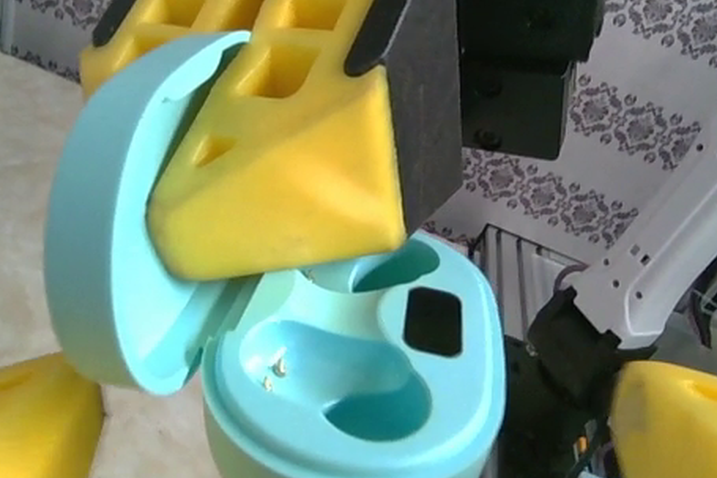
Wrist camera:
The distance separating the light-blue charging case near 350,410 from the fingertips is one centimetre.
